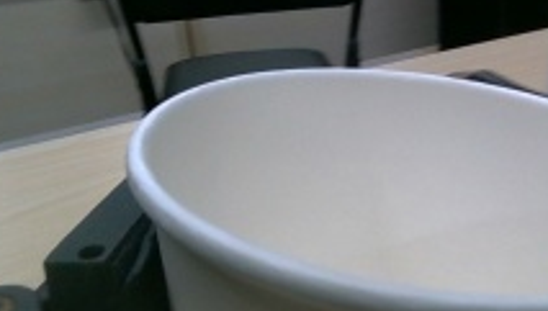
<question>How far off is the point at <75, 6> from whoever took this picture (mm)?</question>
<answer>1406 millimetres</answer>
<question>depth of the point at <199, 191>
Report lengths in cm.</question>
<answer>8.9 centimetres</answer>
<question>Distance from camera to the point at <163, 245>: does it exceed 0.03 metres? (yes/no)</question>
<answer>Yes</answer>
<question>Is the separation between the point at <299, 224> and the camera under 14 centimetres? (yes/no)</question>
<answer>Yes</answer>
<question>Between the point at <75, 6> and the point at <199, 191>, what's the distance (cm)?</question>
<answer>144.1 centimetres</answer>
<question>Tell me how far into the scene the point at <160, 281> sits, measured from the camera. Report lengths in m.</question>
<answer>0.079 metres</answer>
